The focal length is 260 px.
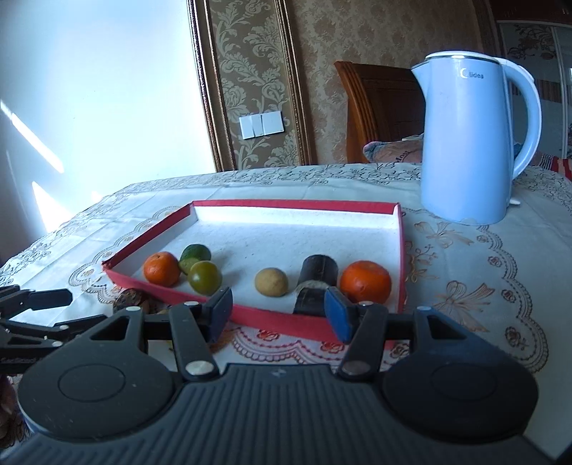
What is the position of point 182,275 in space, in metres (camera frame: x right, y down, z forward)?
(-0.108, 0.057, 0.287)

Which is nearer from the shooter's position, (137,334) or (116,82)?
(137,334)

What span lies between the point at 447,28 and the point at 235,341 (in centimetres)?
236.9

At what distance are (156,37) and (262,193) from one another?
833 mm

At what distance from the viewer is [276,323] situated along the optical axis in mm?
187

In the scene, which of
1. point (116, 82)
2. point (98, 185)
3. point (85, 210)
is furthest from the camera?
point (98, 185)

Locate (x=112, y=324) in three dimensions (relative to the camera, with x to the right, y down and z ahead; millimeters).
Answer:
(-54, 32, 70)

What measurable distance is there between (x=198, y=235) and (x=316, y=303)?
0.250 m

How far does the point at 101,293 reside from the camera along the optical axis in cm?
27.9

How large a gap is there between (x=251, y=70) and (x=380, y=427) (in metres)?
1.096

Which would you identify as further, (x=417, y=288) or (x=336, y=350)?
(x=417, y=288)

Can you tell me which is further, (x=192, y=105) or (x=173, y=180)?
(x=192, y=105)

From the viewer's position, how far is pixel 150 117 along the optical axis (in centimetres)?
87.7

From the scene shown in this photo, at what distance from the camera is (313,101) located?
110.9cm

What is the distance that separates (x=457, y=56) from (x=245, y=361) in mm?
401

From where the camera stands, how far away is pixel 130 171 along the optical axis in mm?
927

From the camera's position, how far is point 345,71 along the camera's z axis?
105.6 cm

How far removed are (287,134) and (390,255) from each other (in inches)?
35.66

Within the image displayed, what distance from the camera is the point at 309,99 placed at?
1.099 metres

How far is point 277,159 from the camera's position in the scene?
1.084 m

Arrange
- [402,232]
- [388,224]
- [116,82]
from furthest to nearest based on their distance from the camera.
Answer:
[116,82], [388,224], [402,232]

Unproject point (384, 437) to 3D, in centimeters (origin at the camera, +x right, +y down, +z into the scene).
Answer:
(2.0, 3.9, 3.4)

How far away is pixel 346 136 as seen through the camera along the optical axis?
1211 mm
